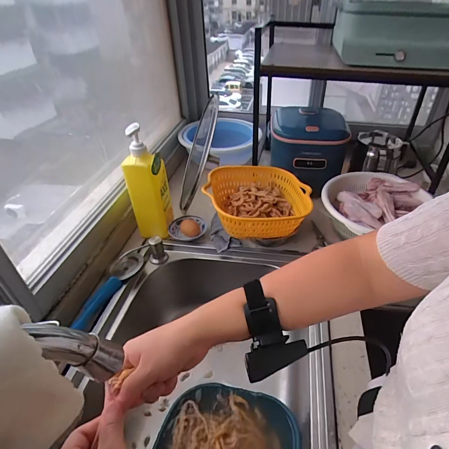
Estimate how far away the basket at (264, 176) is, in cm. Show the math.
Edge pixels: (201, 190), (312, 190)
True size: about 26.8 cm
Apparent size = 312 - 201 = 111 px
Focal length: about 300 px
Distance = focal length * true size / apparent size = 300 * 26.8 / 111 = 72.4 cm
